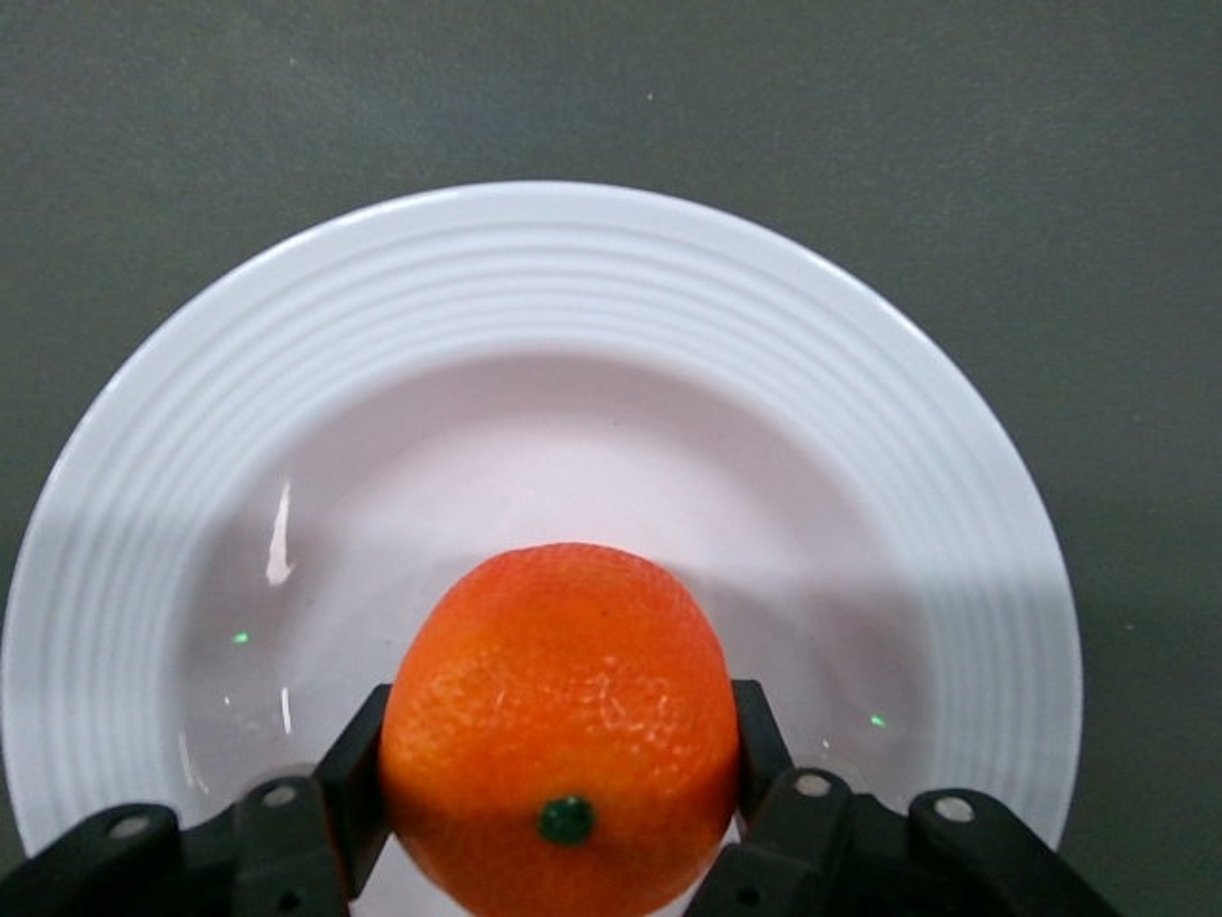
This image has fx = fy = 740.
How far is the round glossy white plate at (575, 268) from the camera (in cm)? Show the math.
Actual span ≈ 20.9 cm
Opposite edges: (33, 517), (1044, 515)
Span in pixels = sqrt((1044 - 33)^2 + (517 - 515)^2) = 1011 px
Depth = focal length * actual span / span in pixels = 740 * 20.9 / 1011 = 15.3 cm
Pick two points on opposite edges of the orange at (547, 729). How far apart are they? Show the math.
Actual span ≈ 6.1 cm
Opposite edges: (382, 729), (737, 729)
Span in pixels = 737 - 382 = 355 px
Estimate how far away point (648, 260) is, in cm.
15.0
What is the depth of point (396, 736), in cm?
12.1
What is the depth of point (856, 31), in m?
0.167
